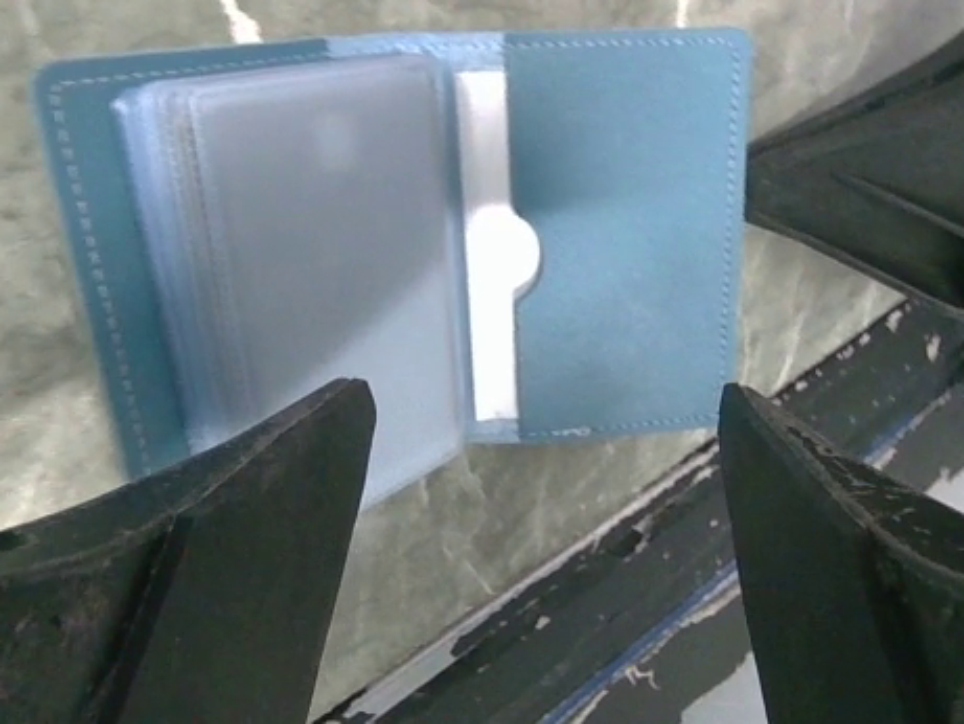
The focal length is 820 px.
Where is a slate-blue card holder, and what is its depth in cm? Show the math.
Pixel: (622, 128)
Endpoints: (82, 292), (738, 237)
Span in pixels = sqrt((738 - 82)^2 + (292 - 237)^2) = 658 px
Physical span: about 14.6 cm
Distance from the camera = focal length * physical span / span in pixels = 820 * 14.6 / 658 = 18.2 cm
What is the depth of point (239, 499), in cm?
9.8
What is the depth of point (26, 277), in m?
0.15
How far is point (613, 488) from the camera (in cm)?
27.0
